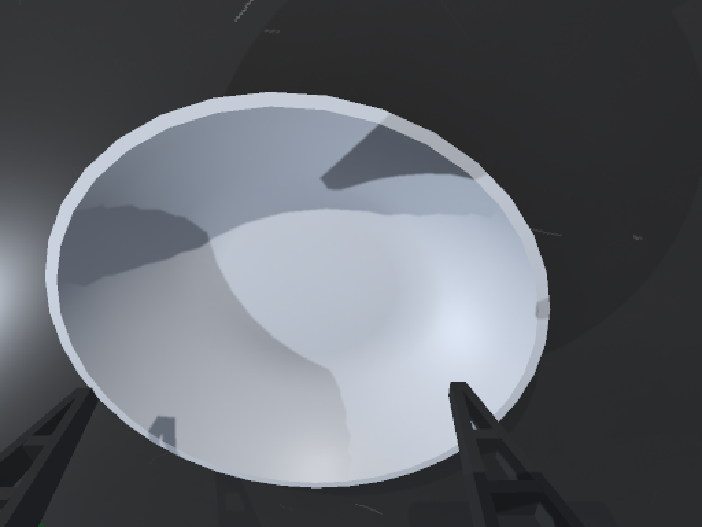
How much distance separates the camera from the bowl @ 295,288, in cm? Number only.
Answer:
16.0
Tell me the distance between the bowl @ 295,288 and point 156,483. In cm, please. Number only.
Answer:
14.1
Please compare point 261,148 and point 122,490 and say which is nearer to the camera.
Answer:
point 261,148
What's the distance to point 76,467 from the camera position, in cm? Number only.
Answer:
22.4
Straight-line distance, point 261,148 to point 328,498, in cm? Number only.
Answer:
18.0
